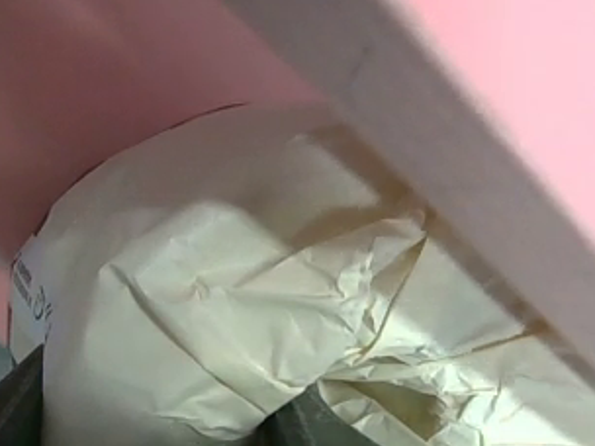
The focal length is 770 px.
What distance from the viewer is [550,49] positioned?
0.253 ft

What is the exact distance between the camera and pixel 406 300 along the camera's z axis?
0.425ft

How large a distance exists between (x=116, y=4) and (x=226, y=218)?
0.146m

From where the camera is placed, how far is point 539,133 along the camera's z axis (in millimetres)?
75

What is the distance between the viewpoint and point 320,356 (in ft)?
0.378

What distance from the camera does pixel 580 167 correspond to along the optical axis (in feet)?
0.264

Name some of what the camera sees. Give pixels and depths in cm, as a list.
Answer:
- cream roll (202, 368): 11.0 cm

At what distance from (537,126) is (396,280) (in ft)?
0.179

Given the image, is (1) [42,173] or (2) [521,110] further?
(1) [42,173]

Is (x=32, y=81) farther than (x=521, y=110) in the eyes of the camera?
Yes

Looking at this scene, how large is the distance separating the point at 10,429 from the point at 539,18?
0.077 meters

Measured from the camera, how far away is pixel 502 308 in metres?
0.140

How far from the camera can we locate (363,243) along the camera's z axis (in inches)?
4.65

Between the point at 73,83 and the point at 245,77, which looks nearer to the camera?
the point at 73,83

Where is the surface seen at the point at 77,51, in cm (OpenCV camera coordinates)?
(-6.5, -5.1, 22.3)

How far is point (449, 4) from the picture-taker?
6.7 centimetres

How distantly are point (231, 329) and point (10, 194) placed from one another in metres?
0.122

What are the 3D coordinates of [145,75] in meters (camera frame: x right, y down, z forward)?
(-0.048, -0.046, 0.240)
